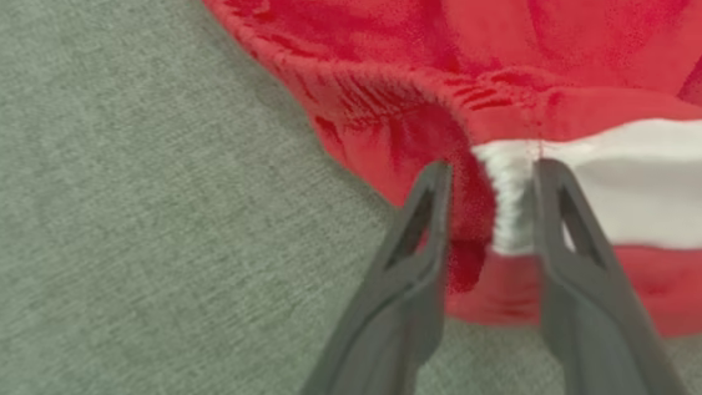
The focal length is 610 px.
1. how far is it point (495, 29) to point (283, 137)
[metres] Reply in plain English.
About 0.057 m.
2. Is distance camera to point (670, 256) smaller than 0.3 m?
yes
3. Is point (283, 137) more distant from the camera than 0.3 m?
no
